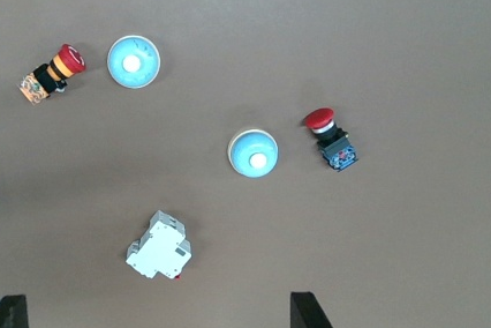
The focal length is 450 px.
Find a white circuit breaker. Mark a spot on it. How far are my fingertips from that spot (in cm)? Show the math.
Where the fingertips would meet: at (158, 302), depth: about 16.4 cm
White circuit breaker: at (160, 252), depth: about 57.9 cm
Forward = object depth - fingertip depth = 57.9 - 16.4 = 41.5 cm
Right of the fingertips: about -2.5 cm
Down from the fingertips: about 8.7 cm
Total distance = sqrt(forward^2 + right^2 + down^2) = sqrt(41.5^2 + (-2.5)^2 + 8.7^2) = 42.5 cm
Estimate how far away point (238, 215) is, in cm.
60.9
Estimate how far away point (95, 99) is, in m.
0.560
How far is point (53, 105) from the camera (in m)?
0.559
